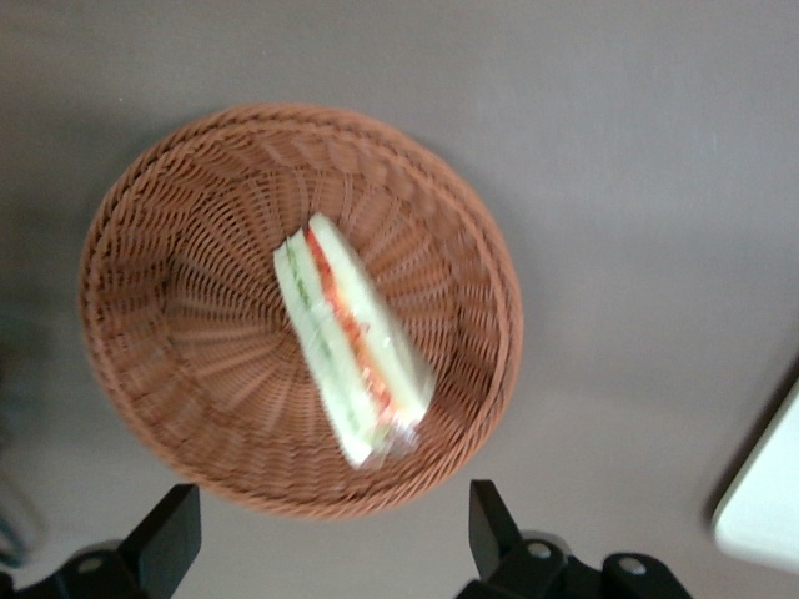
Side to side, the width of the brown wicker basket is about twenty-nine centimetres.
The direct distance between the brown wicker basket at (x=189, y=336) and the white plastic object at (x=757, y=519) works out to fifty centimetres.
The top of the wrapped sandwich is thirteen centimetres above the table.
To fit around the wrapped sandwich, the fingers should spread six centimetres.
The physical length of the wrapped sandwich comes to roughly fifteen centimetres.
